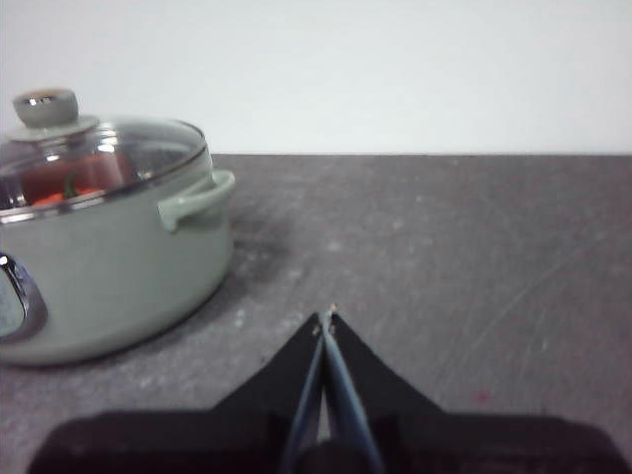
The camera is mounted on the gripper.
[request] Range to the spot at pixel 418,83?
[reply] 0.705 m
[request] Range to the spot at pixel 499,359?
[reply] 0.323 m
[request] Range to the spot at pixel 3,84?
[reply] 0.910 m
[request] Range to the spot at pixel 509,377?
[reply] 0.308 m
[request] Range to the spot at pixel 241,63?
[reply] 0.768 m
